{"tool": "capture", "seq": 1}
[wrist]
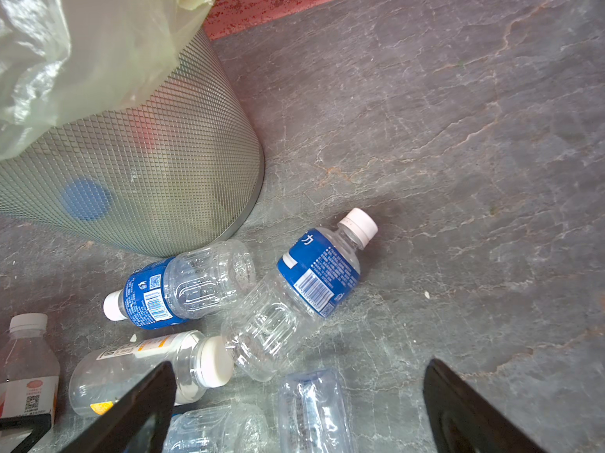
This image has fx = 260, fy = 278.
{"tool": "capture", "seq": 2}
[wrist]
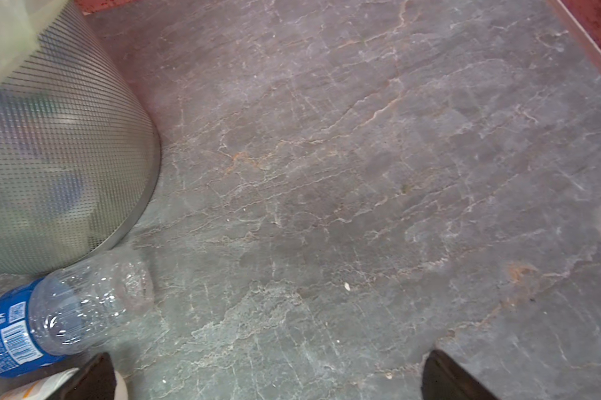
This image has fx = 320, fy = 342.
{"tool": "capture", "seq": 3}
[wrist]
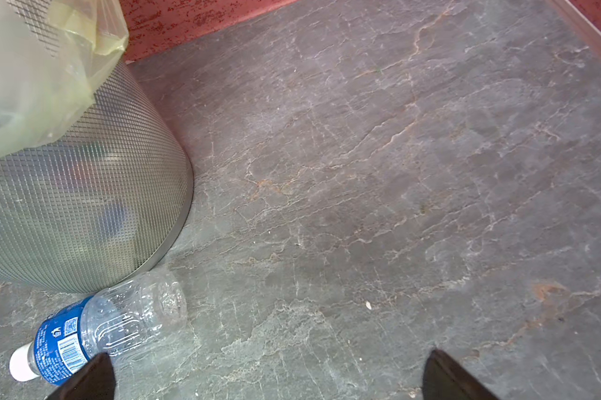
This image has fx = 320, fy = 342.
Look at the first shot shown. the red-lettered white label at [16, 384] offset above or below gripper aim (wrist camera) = 19.7 cm down.
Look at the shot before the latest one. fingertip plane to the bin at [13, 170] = 13.5 cm.
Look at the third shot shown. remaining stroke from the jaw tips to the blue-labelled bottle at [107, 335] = 12.5 cm.
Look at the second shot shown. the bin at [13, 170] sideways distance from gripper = 16.4 cm to the left.
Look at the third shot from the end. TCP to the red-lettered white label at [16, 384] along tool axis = 13.3 cm.
